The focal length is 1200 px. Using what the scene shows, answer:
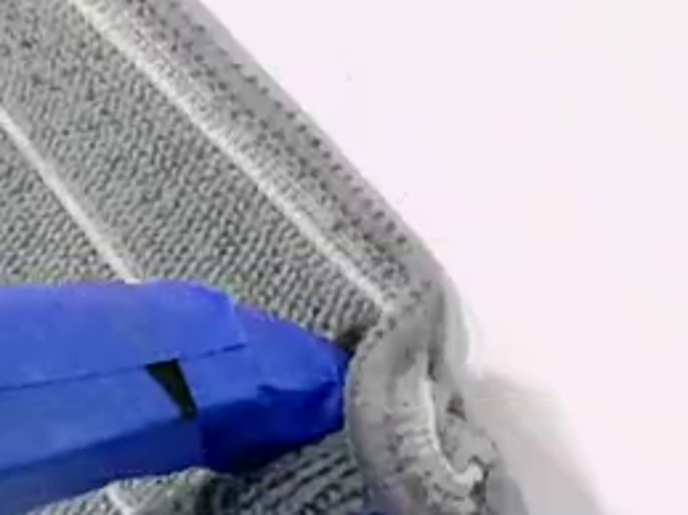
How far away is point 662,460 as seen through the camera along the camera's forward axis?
13.9 cm

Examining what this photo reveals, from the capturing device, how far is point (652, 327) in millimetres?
142

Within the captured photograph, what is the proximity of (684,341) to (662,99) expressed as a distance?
0.099 feet

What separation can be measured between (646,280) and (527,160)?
0.072 feet

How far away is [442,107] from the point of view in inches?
6.15

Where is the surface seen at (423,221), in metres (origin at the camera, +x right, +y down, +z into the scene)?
(0.010, -0.005, 0.156)

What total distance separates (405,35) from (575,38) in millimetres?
23

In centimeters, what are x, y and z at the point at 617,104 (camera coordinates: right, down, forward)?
(3.4, -1.9, 14.7)

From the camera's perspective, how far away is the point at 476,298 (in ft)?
0.50

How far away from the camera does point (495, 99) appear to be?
0.15 meters

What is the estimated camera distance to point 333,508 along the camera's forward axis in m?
0.13

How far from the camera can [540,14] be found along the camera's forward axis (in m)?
0.15

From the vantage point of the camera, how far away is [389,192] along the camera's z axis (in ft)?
0.52

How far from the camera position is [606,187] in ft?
0.48

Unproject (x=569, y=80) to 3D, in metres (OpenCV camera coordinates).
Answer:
(0.028, -0.022, 0.150)
